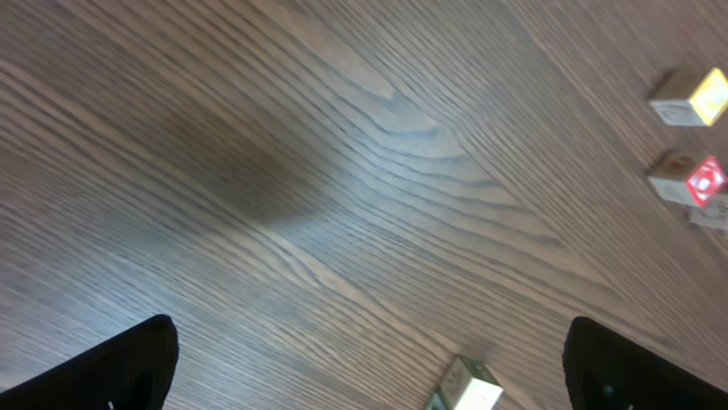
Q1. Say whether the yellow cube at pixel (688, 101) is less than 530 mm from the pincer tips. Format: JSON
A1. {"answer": true}

